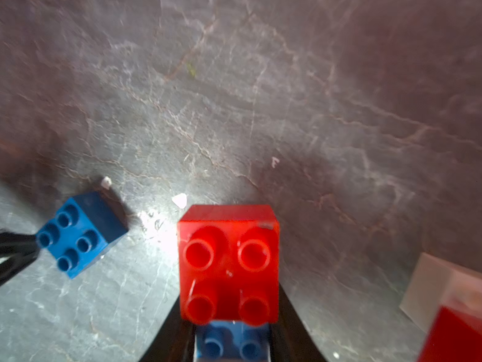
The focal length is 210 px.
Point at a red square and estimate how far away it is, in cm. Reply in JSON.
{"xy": [227, 237], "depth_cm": 6.5}
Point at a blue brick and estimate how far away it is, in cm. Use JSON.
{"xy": [84, 229], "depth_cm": 11.2}
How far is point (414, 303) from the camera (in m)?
0.110
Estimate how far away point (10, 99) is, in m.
0.131
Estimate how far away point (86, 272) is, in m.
0.136
